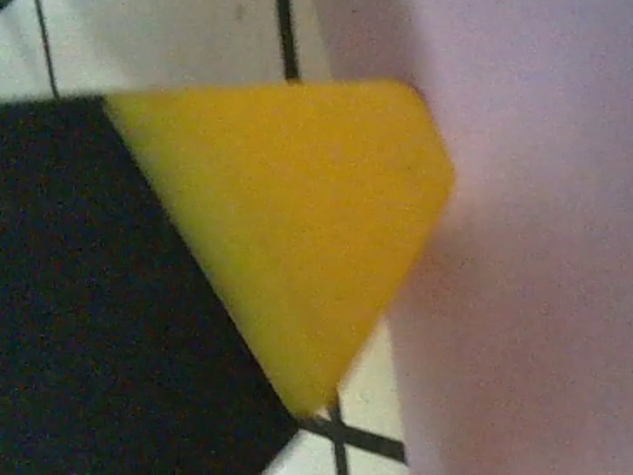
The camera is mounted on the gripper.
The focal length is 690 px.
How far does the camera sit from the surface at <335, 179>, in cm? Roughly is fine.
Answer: 7
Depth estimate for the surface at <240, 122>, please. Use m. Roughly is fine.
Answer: 0.07
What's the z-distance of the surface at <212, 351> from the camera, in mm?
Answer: 64
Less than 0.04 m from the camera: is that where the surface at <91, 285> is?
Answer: nope
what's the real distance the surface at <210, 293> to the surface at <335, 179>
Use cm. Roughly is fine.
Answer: 2
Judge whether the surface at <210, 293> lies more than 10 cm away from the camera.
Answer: nope
